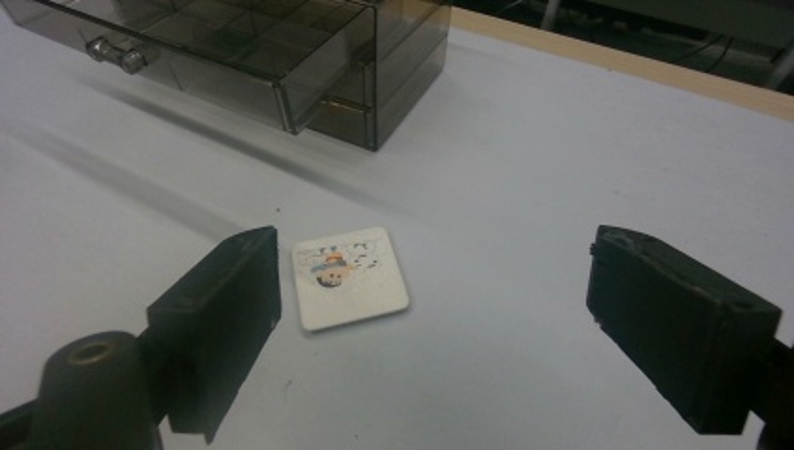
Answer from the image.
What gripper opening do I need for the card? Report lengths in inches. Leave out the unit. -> 2.2
